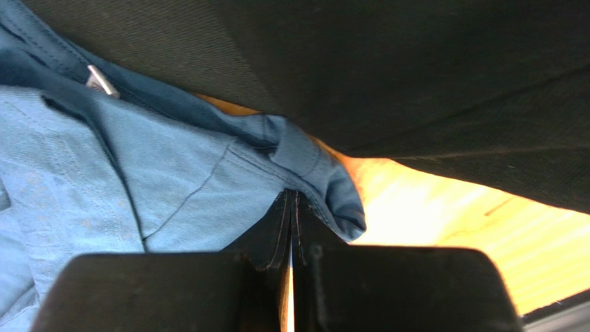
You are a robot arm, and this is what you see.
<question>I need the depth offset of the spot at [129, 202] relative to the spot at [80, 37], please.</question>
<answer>3.4 cm</answer>
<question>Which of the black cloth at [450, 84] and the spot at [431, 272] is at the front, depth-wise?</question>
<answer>the spot at [431, 272]</answer>
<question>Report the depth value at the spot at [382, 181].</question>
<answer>14.2 cm</answer>
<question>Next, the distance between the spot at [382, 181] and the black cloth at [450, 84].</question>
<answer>5.2 cm</answer>
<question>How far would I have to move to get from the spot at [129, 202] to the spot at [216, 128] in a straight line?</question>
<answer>6.7 cm</answer>
